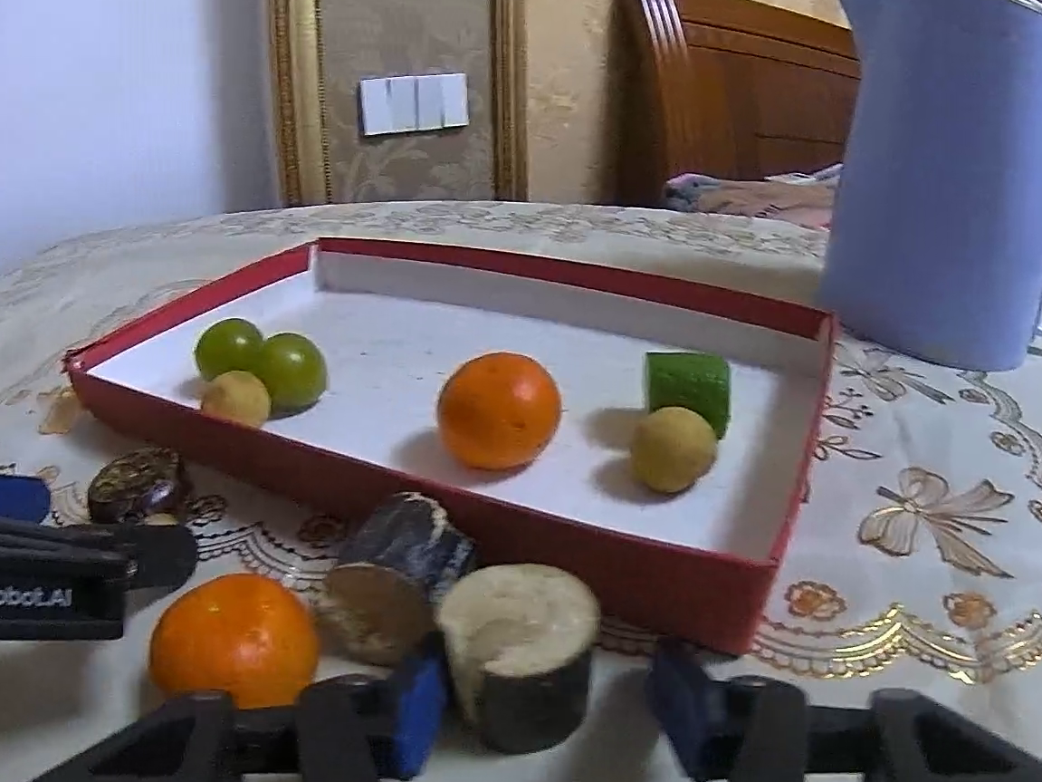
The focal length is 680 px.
With the camera unmoved, the horizontal direction the blue kettle must move in to be centred is left.
Against the orange seen at (237, 633), in depth from the camera, the small tan round fruit seen at (674, 446) is farther.
The horizontal direction the orange seen at (237, 633) must move in the image to reach the small tan round fruit seen at (674, 446) is right.
Which way the red tray seen at (393, 314) moves to reach the small tan round fruit seen at (674, 446), left or right in the image: right.
The depth of the red tray seen at (393, 314) relative to the small tan round fruit seen at (674, 446), from the camera's perspective: farther.
the on-screen vertical direction for getting the orange seen at (237, 633) to the red tray seen at (393, 314) is up
Distance to the camera of the blue kettle, compared with the orange seen at (237, 633): farther.
Considering only the image's vertical axis, the way the orange seen at (237, 633) lies from the small tan round fruit seen at (674, 446) is down.
